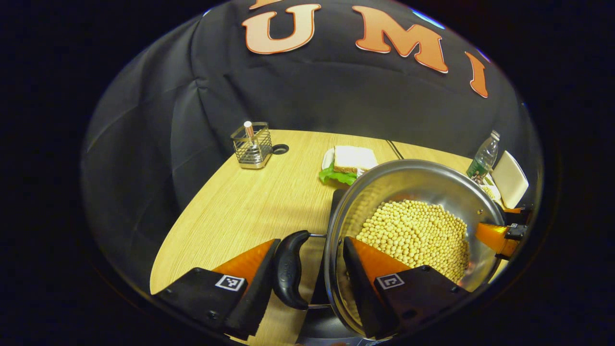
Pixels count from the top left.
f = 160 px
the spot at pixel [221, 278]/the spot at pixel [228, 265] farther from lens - the spot at pixel [228, 265]
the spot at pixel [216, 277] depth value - 61 millimetres
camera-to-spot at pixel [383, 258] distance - 93 millimetres
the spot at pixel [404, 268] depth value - 73 millimetres
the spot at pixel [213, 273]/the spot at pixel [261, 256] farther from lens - the spot at pixel [261, 256]
